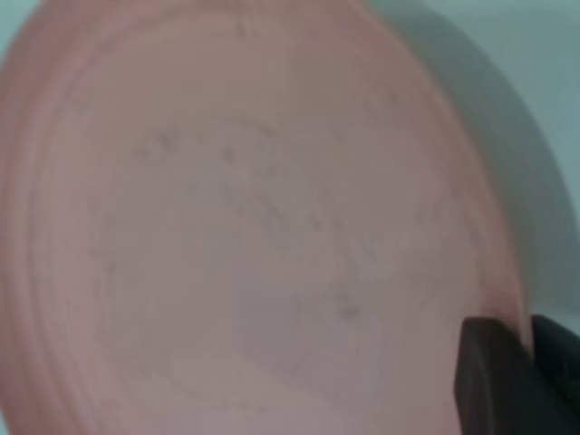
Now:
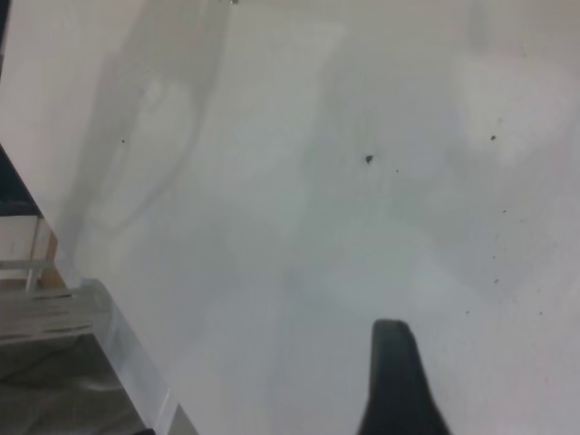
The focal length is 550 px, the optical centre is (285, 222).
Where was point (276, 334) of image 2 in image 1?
out of view
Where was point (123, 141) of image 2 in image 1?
out of view
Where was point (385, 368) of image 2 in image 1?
on the gripper
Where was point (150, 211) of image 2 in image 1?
out of view
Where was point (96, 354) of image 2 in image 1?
out of view
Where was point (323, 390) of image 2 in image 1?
out of view
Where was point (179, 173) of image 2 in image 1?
out of view
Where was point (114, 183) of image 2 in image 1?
out of view
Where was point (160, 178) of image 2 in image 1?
out of view
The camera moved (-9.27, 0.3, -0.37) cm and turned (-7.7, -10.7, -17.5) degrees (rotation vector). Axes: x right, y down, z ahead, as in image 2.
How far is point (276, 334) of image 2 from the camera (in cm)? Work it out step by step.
Same point in image 1: out of view, so can't triangulate
Depth ≈ 32.8 cm
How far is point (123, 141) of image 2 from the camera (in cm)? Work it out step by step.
Same point in image 1: out of view, so can't triangulate
Depth ≈ 47.8 cm
